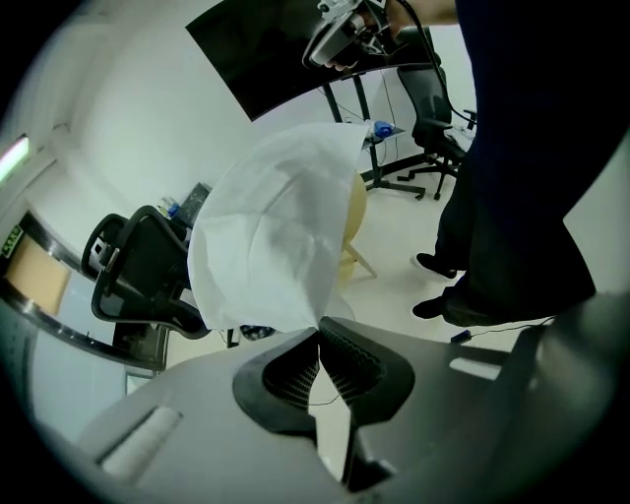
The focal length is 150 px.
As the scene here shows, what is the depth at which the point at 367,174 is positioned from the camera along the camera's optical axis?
1442 millimetres

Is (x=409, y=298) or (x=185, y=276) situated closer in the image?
(x=185, y=276)

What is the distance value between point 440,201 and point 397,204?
15.35 inches

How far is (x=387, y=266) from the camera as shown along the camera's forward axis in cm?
96.3

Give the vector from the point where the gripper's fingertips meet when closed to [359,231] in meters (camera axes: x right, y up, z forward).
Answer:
(0.337, 0.185, 1.076)

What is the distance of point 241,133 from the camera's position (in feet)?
3.117

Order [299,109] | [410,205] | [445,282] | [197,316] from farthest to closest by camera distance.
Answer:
[410,205] > [299,109] > [445,282] > [197,316]

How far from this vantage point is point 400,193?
4.031 feet

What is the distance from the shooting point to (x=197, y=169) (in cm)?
108.2

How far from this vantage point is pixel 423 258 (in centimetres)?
84.9

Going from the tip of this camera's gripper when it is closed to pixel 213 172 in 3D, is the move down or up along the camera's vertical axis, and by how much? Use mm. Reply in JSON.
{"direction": "up", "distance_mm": 766}

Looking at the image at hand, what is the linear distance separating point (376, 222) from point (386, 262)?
1.185 feet

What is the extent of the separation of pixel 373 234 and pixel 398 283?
1.397 feet

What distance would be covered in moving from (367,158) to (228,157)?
1.319 metres

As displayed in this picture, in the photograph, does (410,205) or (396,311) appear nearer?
(396,311)

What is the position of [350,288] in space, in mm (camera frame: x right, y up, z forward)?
(227, -280, 979)

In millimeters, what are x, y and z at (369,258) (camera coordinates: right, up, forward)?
(376, -76, 1040)

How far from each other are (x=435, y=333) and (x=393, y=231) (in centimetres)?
75.1

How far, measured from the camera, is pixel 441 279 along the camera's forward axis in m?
0.774

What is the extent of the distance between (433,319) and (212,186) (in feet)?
6.922

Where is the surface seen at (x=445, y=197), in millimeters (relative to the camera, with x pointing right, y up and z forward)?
(1118, 443, 1029)

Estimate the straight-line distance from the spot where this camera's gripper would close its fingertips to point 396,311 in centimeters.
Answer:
89.6

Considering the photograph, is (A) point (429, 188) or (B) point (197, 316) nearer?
(B) point (197, 316)

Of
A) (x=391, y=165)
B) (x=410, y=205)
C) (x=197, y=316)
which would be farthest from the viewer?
(x=391, y=165)

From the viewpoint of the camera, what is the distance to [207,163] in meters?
1.069

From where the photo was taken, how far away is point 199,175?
1132 mm

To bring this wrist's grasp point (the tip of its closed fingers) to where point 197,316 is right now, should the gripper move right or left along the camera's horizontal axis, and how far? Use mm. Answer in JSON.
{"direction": "left", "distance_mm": 642}
